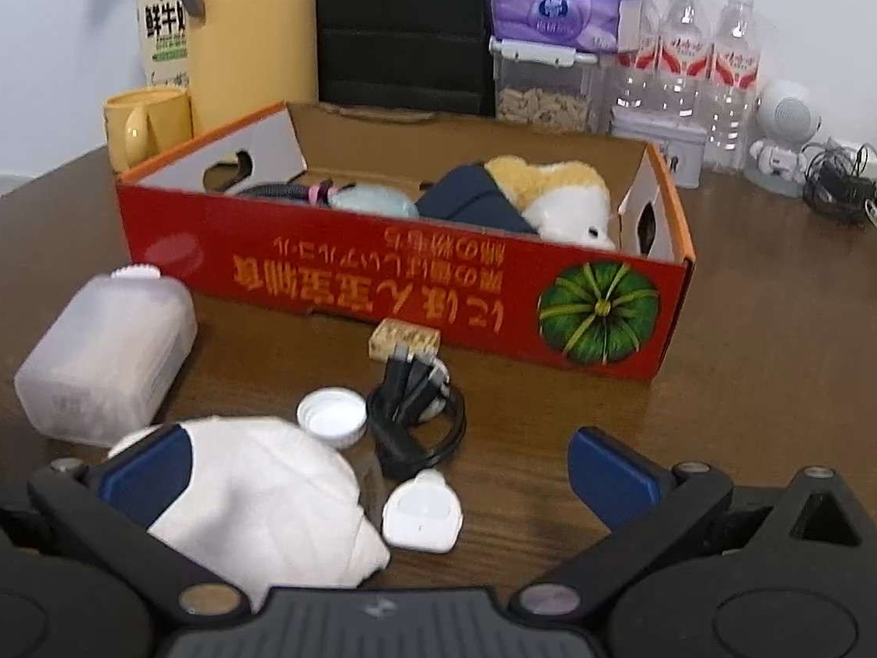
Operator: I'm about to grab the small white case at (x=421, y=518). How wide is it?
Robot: About 2.9 cm, judging by the image.
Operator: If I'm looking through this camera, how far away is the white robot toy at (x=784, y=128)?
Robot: Its depth is about 53.0 cm.
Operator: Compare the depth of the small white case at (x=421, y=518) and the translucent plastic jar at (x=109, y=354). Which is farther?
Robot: Looks like the translucent plastic jar.
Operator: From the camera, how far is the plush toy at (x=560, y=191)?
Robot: Estimated at 35.5 cm.
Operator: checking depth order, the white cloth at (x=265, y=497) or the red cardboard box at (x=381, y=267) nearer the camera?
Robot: The white cloth is closer.
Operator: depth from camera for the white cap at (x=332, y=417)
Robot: It's about 24.4 cm away.
